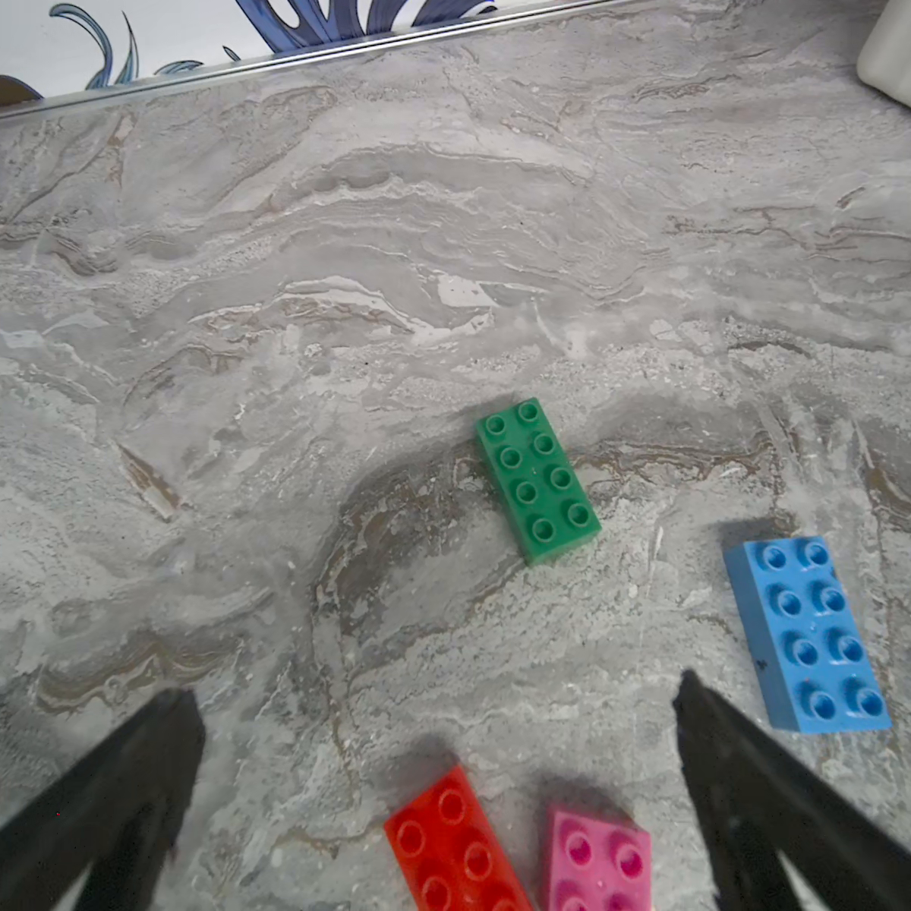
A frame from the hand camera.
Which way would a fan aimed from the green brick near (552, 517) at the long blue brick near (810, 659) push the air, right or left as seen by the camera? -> Right
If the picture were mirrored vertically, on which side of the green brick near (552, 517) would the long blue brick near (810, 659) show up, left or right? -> Right
